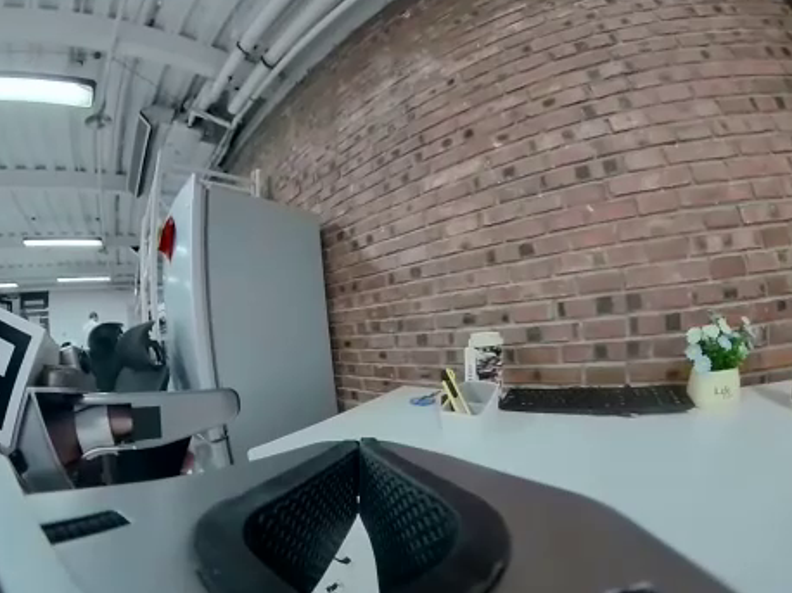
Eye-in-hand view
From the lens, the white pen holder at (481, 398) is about 537 millimeters away.
